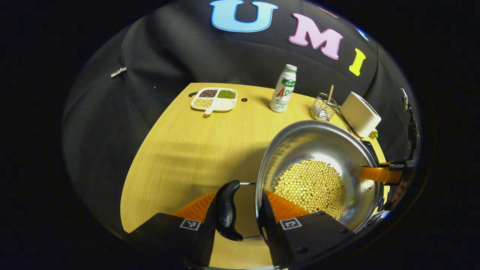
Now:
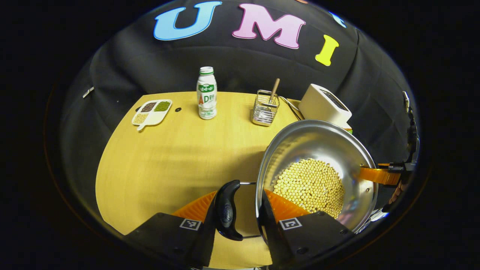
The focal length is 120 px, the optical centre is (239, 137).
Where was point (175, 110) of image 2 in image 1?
[241, 100]
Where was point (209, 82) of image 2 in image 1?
[293, 78]
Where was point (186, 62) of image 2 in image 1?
[243, 56]
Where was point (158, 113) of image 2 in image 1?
[225, 100]
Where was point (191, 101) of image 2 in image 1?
[254, 94]
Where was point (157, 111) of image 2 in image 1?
[222, 98]
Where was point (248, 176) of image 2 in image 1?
hidden
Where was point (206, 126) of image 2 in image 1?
[280, 119]
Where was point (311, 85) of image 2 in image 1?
[351, 93]
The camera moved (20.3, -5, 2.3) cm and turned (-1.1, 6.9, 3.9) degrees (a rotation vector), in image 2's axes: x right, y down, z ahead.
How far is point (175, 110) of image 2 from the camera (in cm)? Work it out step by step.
In image 1: (241, 100)
Lens distortion: too large to triangulate
Depth by eye ≈ 43.2 cm
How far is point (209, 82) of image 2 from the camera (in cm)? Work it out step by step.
In image 1: (293, 78)
Lens distortion: too large to triangulate
Depth by eye ≈ 30.5 cm
